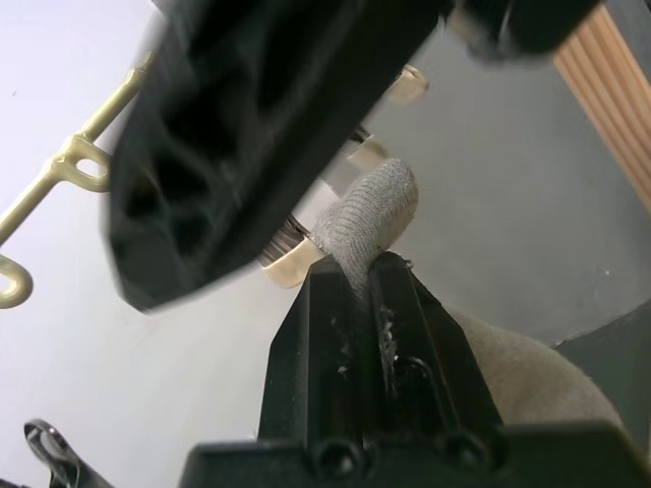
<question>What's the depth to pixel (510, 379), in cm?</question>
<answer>~10.1cm</answer>
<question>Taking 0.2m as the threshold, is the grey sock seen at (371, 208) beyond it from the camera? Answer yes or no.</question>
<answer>no</answer>
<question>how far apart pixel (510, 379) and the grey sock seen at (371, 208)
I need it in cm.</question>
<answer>~5.6cm</answer>
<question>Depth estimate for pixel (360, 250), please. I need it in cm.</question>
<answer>~9.6cm</answer>
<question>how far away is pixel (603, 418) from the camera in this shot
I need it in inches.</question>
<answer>~4.0in</answer>
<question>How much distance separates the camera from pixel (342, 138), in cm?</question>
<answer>~6.5cm</answer>
